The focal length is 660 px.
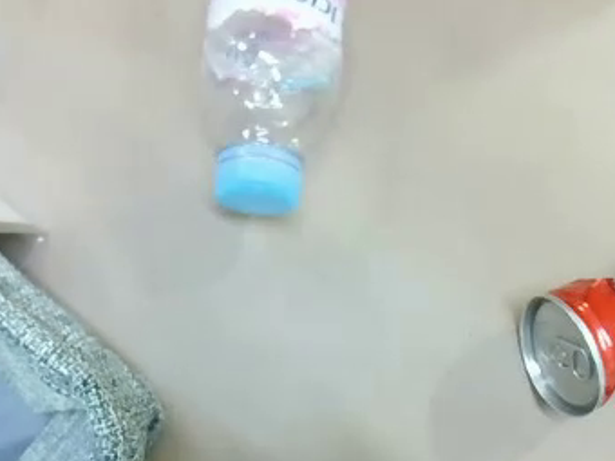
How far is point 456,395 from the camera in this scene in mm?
261

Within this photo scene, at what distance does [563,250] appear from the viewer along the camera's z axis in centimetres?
28.7

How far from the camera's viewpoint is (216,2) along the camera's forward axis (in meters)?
0.253

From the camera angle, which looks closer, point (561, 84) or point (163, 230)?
point (163, 230)

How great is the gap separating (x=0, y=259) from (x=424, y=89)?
0.197 meters

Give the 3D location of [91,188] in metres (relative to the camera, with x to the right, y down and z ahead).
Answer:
(-0.087, -0.018, 0.256)

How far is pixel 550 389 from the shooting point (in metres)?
0.263

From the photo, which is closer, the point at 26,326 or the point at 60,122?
the point at 26,326

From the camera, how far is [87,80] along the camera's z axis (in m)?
0.267

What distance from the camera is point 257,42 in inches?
9.52

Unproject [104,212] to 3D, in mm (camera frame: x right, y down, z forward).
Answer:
(-81, -9, 254)

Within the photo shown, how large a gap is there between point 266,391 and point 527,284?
125 millimetres

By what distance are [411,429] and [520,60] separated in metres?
0.187

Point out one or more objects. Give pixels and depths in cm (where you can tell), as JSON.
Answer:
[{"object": "clear plastic bottle", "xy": [270, 58]}, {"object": "bare table", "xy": [429, 239], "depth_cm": 27.6}]

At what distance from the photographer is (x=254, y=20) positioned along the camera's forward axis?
0.241 metres

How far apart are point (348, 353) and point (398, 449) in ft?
0.145

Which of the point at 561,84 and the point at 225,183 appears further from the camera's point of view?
the point at 561,84

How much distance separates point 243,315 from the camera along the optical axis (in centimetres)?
25.4
